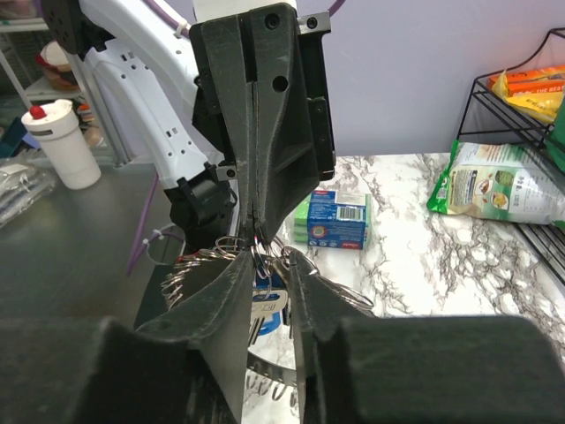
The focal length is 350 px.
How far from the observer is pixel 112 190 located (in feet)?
2.382

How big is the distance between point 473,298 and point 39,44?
111.12 inches

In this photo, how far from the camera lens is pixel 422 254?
555 mm

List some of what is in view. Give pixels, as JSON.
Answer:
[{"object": "keys", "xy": [269, 305]}]

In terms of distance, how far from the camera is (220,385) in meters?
0.072

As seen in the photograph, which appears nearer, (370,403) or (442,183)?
(370,403)

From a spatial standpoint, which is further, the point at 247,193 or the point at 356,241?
the point at 356,241

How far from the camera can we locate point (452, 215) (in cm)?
61.3

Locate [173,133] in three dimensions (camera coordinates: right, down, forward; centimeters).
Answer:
(-15.2, -10.9, 47.2)

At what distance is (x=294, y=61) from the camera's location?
181 mm

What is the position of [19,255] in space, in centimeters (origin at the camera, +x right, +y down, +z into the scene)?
(-46.6, 7.3, 60.2)

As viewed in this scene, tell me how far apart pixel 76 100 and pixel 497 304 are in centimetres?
237.9

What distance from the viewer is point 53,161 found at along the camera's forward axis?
687 millimetres

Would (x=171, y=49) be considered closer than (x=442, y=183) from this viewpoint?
Yes

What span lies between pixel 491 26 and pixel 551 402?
0.766 meters

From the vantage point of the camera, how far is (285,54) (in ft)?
0.572

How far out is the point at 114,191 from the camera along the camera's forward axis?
2.380 ft

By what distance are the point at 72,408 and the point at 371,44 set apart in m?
0.718
